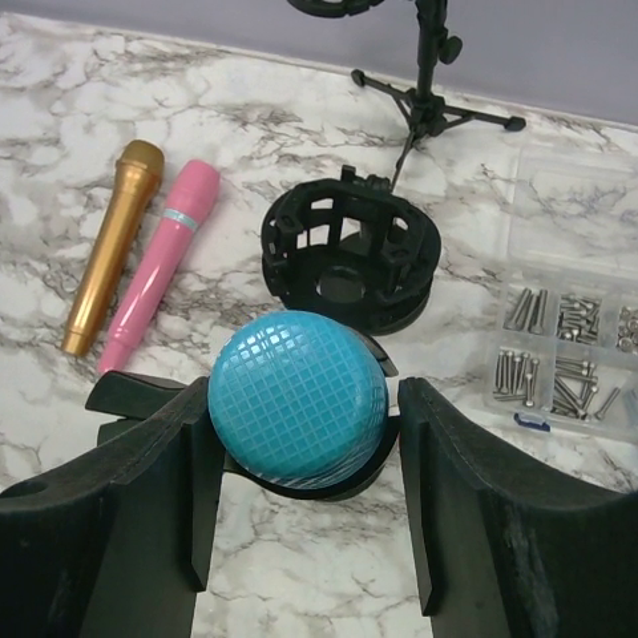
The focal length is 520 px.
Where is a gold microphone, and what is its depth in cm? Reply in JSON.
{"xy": [136, 182], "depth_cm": 53.7}
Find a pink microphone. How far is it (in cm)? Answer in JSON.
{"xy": [194, 192], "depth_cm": 52.5}
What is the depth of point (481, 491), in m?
0.071
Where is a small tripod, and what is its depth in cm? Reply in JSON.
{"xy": [425, 109], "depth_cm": 50.0}
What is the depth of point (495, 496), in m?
0.066
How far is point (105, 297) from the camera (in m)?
0.520
